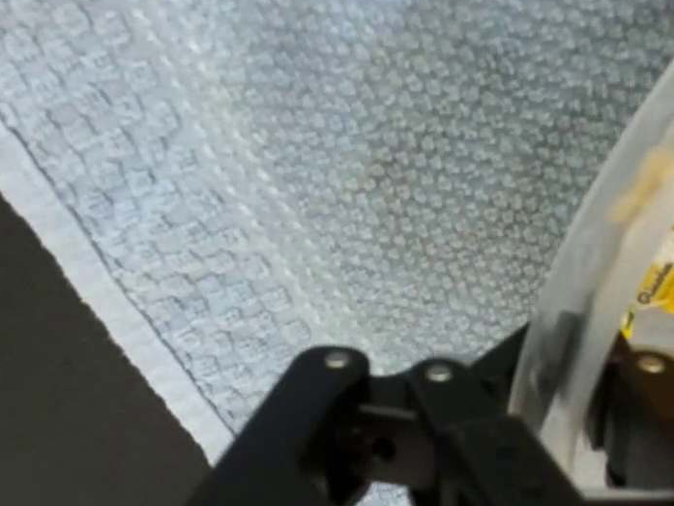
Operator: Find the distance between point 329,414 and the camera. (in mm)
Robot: About 113mm from the camera.
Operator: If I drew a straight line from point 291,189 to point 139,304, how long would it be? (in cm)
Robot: It's about 5.8cm.
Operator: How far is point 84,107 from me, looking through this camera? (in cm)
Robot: 18.6cm or so.
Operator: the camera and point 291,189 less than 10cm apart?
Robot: No
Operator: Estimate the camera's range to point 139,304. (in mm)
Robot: I'd estimate 209mm.
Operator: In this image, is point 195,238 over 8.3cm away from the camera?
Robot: Yes
